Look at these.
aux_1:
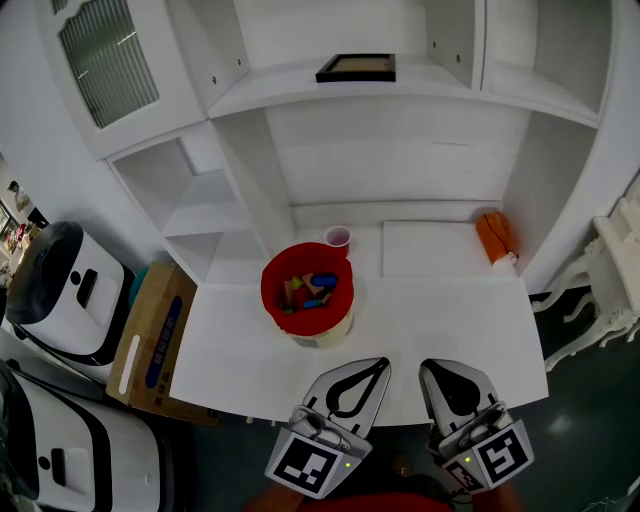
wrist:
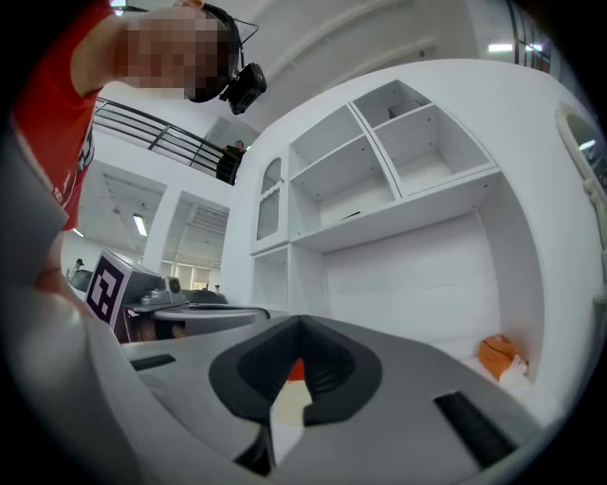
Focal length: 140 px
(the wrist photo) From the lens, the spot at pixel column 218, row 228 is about 2.86 m away.
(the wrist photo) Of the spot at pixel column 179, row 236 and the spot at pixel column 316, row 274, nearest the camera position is the spot at pixel column 316, row 274.
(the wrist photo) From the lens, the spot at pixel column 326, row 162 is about 0.53 m away.
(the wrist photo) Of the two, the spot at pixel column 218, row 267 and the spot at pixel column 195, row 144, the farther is the spot at pixel column 218, row 267.
